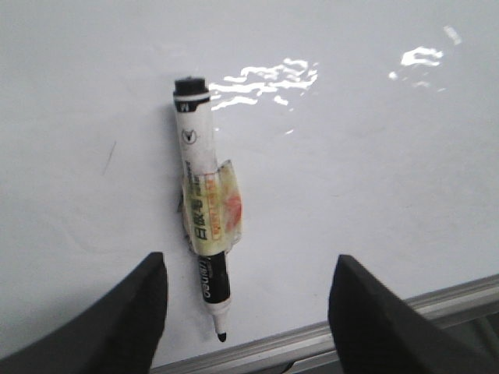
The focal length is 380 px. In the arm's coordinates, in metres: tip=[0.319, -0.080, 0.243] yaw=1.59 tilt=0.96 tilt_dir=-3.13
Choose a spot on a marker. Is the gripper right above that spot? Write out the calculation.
Marker: at (208, 220)
Where the gripper would land: (236, 358)
Offset right in the picture ≈ -0.017 m
Offset up in the picture ≈ 0.043 m
Picture right, in the arm's axes = (cos(yaw), sin(yaw)) = (cos(1.59), sin(1.59)) = (-0.019, 1.000)
Picture up, in the arm's axes = (-sin(yaw), cos(yaw)) = (-1.000, -0.019)
Move = offset right * picture right + offset up * picture up = -0.017 * (-0.019, 1.000) + 0.043 * (-1.000, -0.019) = (-0.043, -0.018) m
New position = tip + move = (0.319, -0.080) + (-0.043, -0.018) = (0.276, -0.098) m
Distance to move = sqrt((-0.043)^2 + (-0.018)^2) = 0.047 m
Lined up (within 0.02 m)? 0.047 >= 0.02, so no
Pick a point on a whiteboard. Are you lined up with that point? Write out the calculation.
Whiteboard: at (355, 113)
Where the gripper would land: (236, 358)
Offset right in the picture ≈ 0.058 m
Offset up in the picture ≈ 0.104 m
Picture right, in the arm's axes = (cos(yaw), sin(yaw)) = (cos(1.59), sin(1.59)) = (-0.019, 1.000)
Picture up, in the arm's axes = (-sin(yaw), cos(yaw)) = (-1.000, -0.019)
Move = offset right * picture right + offset up * picture up = 0.058 * (-0.019, 1.000) + 0.104 * (-1.000, -0.019) = (-0.105, 0.056) m
New position = tip + move = (0.319, -0.080) + (-0.105, 0.056) = (0.214, -0.024) m
Distance to move = sqrt((-0.105)^2 + 0.056^2) = 0.119 m
Lined up (within 0.02 m)? 0.119 >= 0.02, so no
